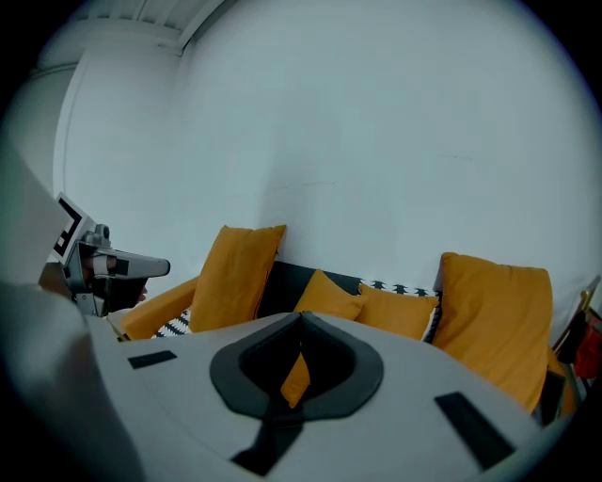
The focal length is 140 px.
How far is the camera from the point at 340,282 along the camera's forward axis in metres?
0.449

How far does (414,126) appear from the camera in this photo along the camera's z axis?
0.243m

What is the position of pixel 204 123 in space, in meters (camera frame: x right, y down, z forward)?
(-0.566, -0.687, 0.595)

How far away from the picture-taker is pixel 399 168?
0.985 ft

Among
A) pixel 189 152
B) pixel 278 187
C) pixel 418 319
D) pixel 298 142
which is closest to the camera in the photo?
pixel 418 319

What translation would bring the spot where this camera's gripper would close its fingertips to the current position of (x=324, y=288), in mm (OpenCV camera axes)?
(68, 70, 254)

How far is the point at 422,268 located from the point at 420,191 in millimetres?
216

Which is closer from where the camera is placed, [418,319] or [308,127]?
[418,319]

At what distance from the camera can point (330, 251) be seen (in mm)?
468

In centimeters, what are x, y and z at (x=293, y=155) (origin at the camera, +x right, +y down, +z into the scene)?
(-2.8, -28.3, 43.0)

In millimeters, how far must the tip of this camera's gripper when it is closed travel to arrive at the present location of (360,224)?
354

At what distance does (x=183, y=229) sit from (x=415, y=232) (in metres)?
1.574

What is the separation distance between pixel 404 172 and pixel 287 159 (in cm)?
35.9

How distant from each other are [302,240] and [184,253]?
1240mm

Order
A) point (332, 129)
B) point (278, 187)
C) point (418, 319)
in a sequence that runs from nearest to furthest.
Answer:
point (418, 319)
point (332, 129)
point (278, 187)

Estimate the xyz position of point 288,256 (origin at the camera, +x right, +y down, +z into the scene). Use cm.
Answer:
(-5.2, 6.0, 56.2)

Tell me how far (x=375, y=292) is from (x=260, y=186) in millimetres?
534

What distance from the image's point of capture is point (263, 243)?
47.5 cm

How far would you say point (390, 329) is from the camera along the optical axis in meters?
0.256

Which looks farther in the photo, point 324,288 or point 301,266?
point 301,266

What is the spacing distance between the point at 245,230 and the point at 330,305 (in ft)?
1.443

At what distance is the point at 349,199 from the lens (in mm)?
389

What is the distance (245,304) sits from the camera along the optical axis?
390 millimetres

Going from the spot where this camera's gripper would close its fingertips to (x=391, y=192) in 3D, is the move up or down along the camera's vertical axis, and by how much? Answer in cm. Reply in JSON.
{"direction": "up", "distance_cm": 18.2}

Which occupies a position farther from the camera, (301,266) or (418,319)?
(301,266)

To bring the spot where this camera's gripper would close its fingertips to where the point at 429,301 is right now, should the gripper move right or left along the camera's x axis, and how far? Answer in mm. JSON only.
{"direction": "right", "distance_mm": 307}

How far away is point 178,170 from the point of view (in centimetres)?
89.8
